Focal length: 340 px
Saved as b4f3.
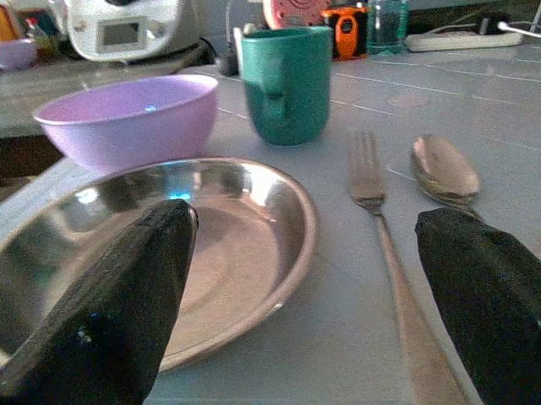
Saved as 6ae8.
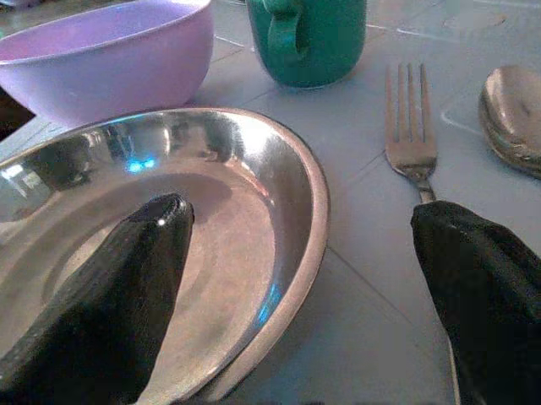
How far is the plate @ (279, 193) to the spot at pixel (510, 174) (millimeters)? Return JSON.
{"value_mm": 100}
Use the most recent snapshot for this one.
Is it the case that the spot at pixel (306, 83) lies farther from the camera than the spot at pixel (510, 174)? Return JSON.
{"value": true}
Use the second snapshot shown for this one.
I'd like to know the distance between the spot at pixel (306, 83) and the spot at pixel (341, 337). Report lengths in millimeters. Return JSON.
{"value_mm": 170}
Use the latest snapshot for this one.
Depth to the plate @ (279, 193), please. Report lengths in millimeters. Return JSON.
{"value_mm": 146}
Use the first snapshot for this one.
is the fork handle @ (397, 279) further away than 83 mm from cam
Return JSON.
{"value": true}
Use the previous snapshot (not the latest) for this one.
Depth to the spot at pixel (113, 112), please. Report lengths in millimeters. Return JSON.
{"value_mm": 324}
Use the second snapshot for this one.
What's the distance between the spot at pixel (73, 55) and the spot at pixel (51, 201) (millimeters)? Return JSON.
{"value_mm": 73}
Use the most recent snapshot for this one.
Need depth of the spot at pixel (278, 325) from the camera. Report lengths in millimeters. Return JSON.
{"value_mm": 76}
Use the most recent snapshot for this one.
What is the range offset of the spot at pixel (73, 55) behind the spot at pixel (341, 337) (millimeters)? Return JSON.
{"value_mm": 63}
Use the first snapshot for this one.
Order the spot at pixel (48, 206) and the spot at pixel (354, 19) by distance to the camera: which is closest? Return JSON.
{"value": "spot at pixel (48, 206)"}
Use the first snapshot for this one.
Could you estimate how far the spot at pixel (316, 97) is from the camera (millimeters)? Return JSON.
{"value_mm": 277}
